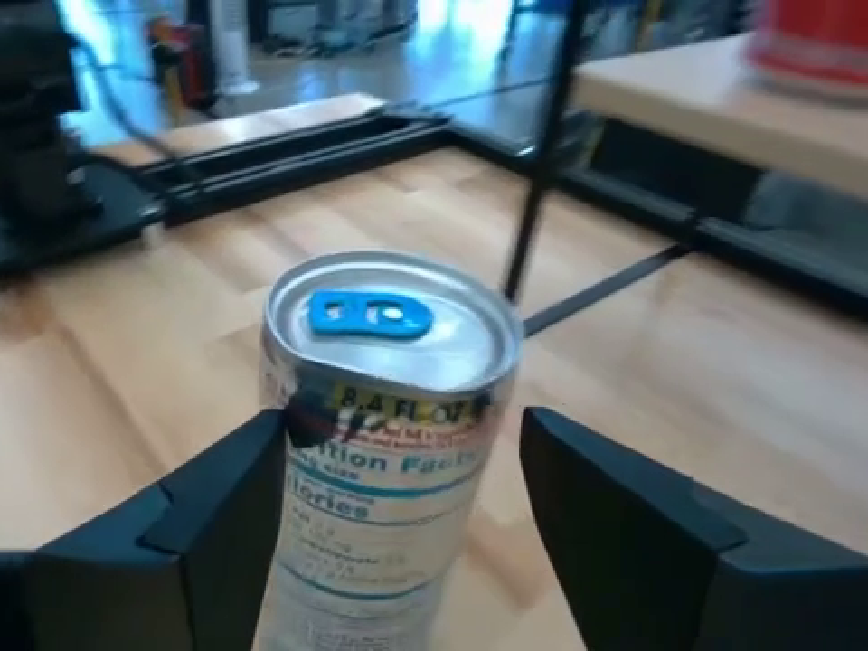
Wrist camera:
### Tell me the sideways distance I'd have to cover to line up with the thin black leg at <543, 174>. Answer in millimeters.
Right by 75 mm.

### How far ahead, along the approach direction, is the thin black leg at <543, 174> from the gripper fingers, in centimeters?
About 18.1 cm.

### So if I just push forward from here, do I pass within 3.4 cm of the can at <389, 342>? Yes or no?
Yes.

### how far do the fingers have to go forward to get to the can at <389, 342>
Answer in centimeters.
About 0.8 cm.

